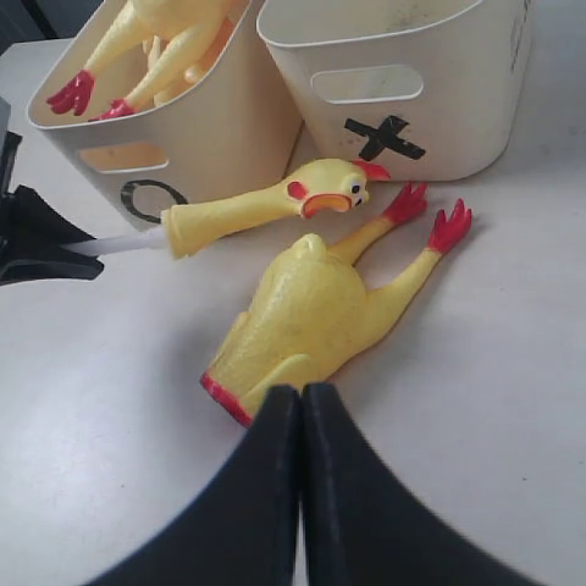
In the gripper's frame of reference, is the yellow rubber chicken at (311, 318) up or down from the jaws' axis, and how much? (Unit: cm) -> down: 8.4 cm
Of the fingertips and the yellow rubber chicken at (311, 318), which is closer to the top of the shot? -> the yellow rubber chicken at (311, 318)
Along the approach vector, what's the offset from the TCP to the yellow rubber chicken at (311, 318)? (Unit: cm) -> 22.9 cm
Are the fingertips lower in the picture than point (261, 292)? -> yes
